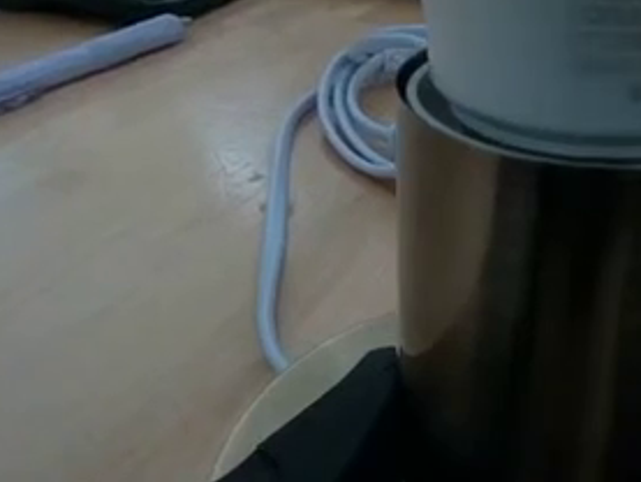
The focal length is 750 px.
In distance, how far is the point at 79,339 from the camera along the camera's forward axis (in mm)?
198

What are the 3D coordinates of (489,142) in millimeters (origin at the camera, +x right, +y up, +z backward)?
(15, 9, -66)

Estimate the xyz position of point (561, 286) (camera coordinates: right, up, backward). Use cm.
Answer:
(2.2, -0.4, -6.7)

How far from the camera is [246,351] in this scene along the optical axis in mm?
182

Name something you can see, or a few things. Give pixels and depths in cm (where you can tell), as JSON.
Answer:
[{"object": "white cord", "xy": [278, 198]}, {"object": "socket", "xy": [575, 304], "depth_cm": 6.8}]

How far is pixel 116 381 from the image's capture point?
185mm

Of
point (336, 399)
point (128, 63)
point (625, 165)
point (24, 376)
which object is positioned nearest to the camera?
point (625, 165)

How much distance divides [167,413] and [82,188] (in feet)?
0.321

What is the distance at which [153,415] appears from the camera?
0.567ft

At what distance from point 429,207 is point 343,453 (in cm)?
2.6

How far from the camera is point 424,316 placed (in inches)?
3.18

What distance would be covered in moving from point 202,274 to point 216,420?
0.048m

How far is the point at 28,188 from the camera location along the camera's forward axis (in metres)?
0.248

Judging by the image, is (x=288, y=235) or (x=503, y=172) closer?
(x=503, y=172)

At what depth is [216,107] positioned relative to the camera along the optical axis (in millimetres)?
291

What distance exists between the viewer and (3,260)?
221mm

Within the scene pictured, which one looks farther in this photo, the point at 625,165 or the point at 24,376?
the point at 24,376
